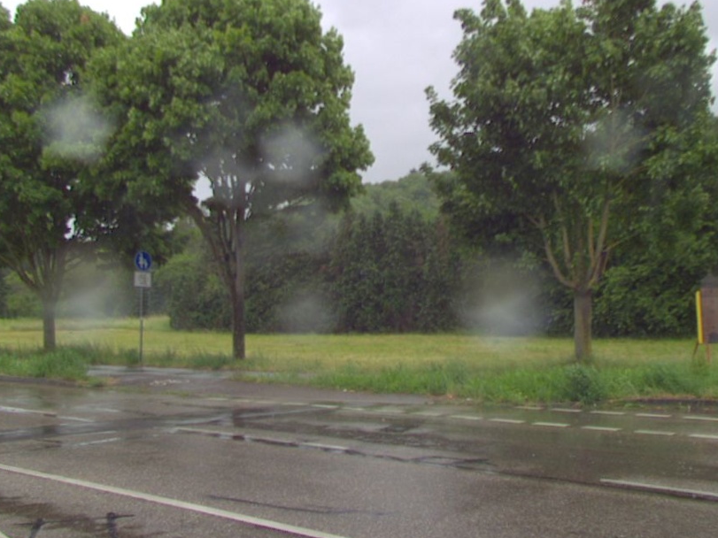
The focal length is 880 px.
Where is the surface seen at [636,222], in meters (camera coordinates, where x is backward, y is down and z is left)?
(-21.00, -1.03, -6.40)

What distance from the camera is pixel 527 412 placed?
15.4m

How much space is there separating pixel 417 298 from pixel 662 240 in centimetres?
3722

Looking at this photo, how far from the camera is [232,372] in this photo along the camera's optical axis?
22.6m

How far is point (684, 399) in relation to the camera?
14.7m

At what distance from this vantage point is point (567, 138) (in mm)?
19573

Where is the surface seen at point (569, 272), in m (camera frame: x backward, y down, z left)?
(-20.74, 0.11, -4.82)

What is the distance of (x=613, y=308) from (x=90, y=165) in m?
30.3

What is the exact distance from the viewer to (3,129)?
2657 cm

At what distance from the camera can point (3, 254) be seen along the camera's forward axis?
3581 centimetres

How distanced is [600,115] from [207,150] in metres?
9.15

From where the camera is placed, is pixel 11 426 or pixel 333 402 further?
pixel 333 402

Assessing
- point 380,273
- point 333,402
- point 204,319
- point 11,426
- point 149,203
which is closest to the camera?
point 11,426

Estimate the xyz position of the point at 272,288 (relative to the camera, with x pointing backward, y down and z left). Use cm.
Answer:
(-6710, 149, 666)

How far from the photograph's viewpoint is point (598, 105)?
21.4 metres

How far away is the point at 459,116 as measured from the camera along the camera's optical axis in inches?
812

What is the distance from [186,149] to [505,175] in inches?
298

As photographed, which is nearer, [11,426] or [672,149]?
[11,426]

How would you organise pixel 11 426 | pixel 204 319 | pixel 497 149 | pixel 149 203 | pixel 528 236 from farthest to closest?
pixel 204 319, pixel 149 203, pixel 528 236, pixel 497 149, pixel 11 426

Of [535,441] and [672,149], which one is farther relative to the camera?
[672,149]

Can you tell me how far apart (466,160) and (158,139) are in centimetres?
743

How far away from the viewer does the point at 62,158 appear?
22.6m

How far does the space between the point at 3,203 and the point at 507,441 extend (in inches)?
717
